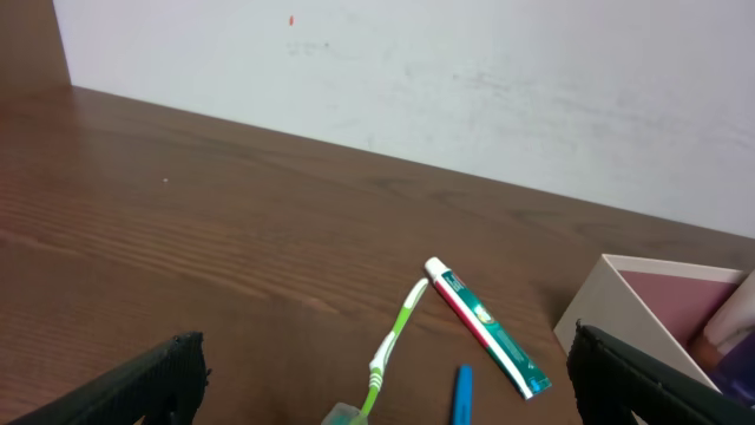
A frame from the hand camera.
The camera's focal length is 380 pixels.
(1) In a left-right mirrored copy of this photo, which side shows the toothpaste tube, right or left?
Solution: Left
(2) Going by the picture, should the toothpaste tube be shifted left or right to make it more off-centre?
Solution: Right
